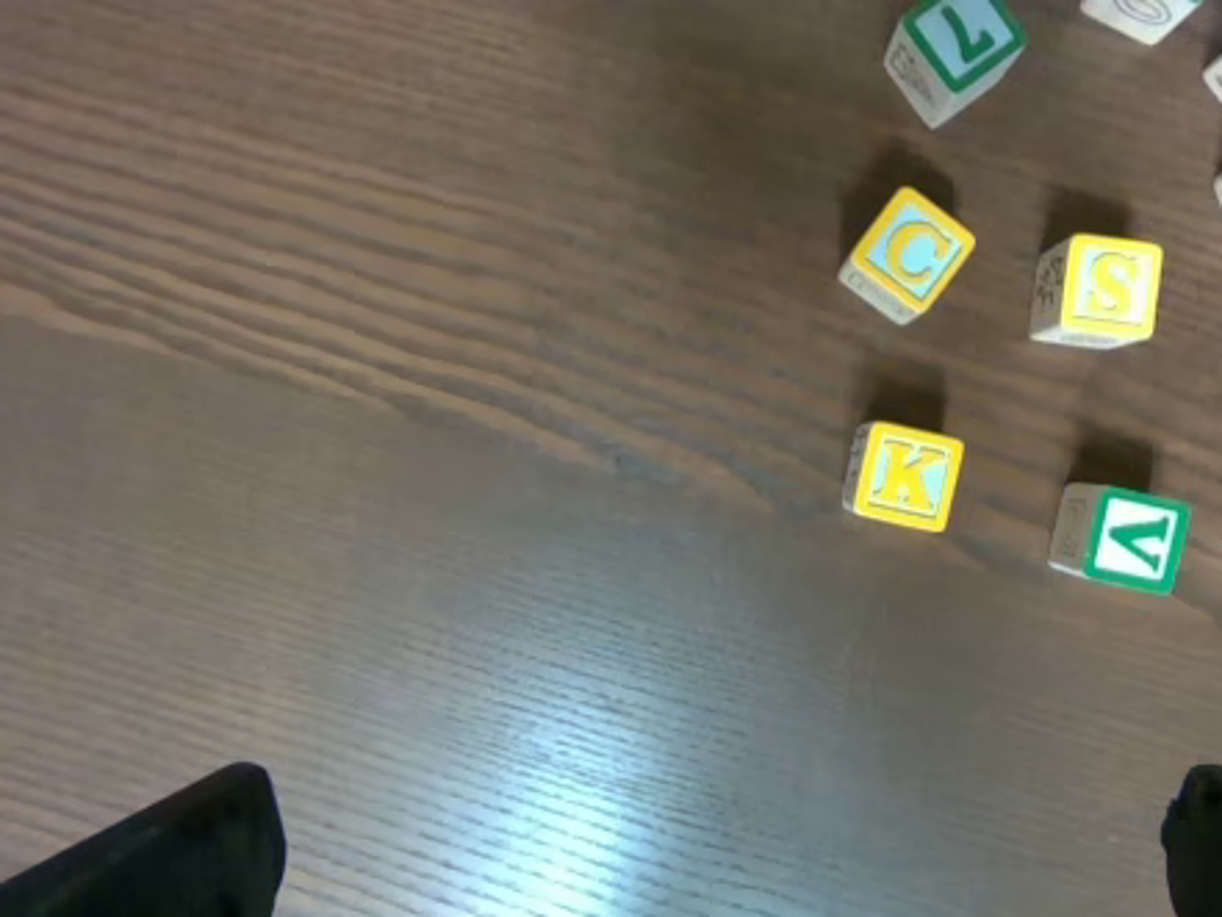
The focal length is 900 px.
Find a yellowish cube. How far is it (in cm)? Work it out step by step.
Position in the image: (904, 472)
Edges: (849, 462), (954, 488)
Span in the image = √((954 - 849)² + (488 - 462)²) = 108 px
True span ≈ 3.4 cm
Distance = focal length · true span / span in the image = 900 · 3.4 / 108 = 28.3 cm
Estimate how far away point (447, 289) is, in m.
0.313
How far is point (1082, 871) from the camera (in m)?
0.323
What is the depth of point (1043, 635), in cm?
31.9
